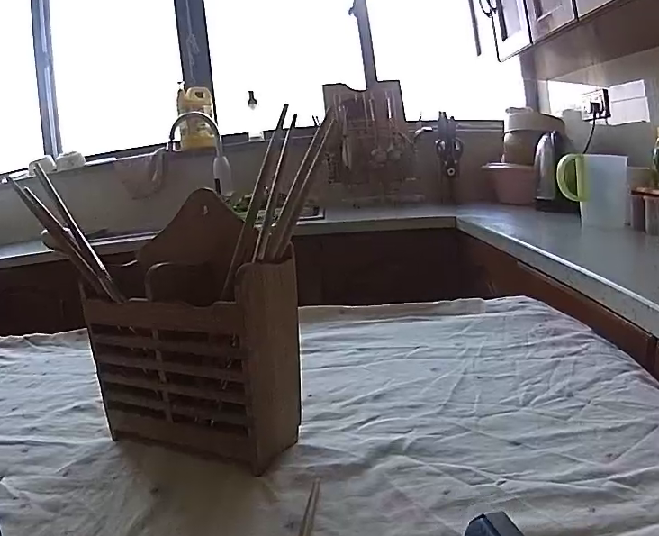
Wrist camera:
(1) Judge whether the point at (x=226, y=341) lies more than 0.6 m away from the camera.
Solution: no
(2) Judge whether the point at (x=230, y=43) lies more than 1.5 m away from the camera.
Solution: yes
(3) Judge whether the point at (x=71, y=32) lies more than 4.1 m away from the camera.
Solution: no
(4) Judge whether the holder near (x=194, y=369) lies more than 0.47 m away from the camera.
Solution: no
